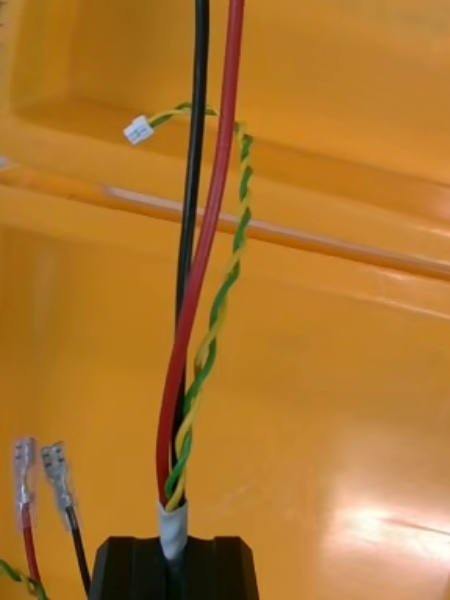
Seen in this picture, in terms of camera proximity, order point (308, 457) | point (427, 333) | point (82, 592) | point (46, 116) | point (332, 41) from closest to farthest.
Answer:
point (46, 116) → point (332, 41) → point (427, 333) → point (308, 457) → point (82, 592)

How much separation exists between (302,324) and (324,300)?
1.6 cm

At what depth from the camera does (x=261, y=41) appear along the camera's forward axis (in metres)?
0.25

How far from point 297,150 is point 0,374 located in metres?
0.18

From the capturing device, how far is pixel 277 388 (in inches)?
12.42

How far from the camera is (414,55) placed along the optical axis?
0.836 ft

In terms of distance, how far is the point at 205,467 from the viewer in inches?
13.14

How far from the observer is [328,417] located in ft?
1.06

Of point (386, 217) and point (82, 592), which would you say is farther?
point (82, 592)

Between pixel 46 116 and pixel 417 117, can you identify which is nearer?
pixel 46 116

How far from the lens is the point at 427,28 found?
0.822 feet

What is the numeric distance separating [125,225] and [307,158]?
9.0cm

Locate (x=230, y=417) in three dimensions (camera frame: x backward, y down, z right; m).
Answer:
(-0.322, 0.060, 0.002)

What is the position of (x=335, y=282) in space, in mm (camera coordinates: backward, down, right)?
(-226, -7, 39)

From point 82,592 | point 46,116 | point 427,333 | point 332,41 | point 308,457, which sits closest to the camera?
point 46,116

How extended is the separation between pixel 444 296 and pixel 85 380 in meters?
0.18

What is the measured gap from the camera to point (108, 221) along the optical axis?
216 millimetres

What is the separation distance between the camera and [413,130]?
0.27 metres

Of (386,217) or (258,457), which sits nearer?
(386,217)

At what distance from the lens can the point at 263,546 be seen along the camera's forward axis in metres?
0.35

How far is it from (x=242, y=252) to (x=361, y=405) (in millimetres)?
135

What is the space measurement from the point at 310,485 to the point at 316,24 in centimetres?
22.9

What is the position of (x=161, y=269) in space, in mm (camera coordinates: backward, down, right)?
(-291, -15, -30)
